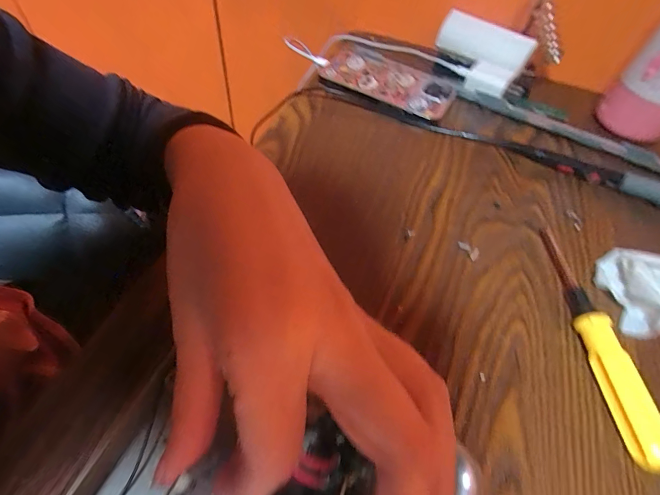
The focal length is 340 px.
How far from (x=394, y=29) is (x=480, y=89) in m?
0.161

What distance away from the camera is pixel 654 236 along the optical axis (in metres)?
0.288

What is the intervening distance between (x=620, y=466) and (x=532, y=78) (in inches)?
15.25

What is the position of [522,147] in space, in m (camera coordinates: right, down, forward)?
(0.182, -0.094, 0.325)

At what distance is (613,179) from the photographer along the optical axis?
0.299 metres

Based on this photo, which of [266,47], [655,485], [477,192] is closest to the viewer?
[655,485]

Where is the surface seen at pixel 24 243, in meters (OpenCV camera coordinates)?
(-0.442, -0.005, 0.499)

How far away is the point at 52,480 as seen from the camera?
0.158m

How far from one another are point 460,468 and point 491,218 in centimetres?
18.7

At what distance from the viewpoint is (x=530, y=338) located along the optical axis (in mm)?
224

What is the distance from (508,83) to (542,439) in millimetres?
309

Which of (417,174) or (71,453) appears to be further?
(417,174)

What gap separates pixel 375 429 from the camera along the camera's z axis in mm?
91

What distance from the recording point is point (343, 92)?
368 mm

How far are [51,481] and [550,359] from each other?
276 millimetres

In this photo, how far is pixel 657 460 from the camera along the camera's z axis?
0.580ft

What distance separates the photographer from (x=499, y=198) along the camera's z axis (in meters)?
0.292

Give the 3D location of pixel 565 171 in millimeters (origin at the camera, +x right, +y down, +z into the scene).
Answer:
(213, -68, 311)

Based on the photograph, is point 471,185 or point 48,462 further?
point 471,185

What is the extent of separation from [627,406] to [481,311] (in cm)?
8.7

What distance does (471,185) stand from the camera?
30.3 centimetres

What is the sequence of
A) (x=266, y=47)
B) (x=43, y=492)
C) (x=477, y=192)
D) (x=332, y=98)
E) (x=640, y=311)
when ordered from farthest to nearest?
(x=266, y=47) > (x=332, y=98) > (x=477, y=192) > (x=640, y=311) > (x=43, y=492)

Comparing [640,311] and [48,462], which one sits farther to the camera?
[640,311]
